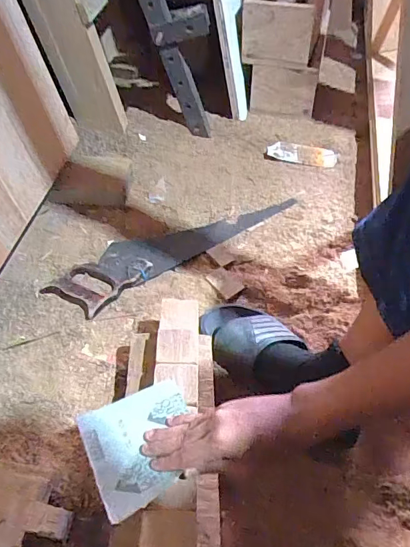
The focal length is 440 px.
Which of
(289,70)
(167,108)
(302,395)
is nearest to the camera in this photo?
(302,395)

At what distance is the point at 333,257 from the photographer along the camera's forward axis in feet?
2.608

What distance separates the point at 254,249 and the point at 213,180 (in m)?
0.211

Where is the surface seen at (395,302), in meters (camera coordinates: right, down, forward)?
(0.181, 0.028, 0.421)

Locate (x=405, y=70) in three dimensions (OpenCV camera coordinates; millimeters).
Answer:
(174, -177, 394)

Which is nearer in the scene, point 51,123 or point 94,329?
point 94,329

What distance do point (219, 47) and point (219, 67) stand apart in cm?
5.4

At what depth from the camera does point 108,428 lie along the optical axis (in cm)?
45.7

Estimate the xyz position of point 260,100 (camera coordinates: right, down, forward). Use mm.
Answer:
(137, -427, 1108)

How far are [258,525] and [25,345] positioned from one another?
410mm

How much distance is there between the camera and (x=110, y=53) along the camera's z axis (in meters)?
1.124

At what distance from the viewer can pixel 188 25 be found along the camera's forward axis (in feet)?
2.984

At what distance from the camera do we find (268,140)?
3.379 feet

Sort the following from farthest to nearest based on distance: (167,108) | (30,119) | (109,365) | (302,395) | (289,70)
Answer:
1. (167,108)
2. (289,70)
3. (30,119)
4. (109,365)
5. (302,395)

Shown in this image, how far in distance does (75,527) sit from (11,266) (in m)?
0.430

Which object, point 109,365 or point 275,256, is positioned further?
point 275,256

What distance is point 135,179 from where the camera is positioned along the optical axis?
0.892 m

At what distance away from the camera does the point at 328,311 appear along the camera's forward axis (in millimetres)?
708

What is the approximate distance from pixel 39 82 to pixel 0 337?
17.07 inches

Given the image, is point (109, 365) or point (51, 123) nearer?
point (109, 365)

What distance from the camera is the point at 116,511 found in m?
0.400

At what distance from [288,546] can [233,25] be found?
96.1 centimetres

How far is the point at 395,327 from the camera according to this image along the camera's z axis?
0.420 metres
